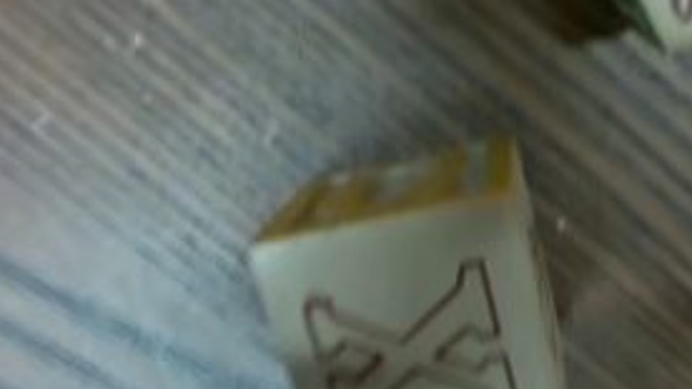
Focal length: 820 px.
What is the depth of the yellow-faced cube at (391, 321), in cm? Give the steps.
Physical size ≈ 3.1 cm
Opposite edges: (280, 346), (547, 287)
Apparent size = sqrt((547 - 280)^2 + (346 - 287)^2) = 273 px
Depth = focal length * physical size / apparent size = 820 * 3.1 / 273 = 9.3 cm
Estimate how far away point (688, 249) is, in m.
0.12
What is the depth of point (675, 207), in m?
0.11
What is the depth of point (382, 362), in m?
0.09
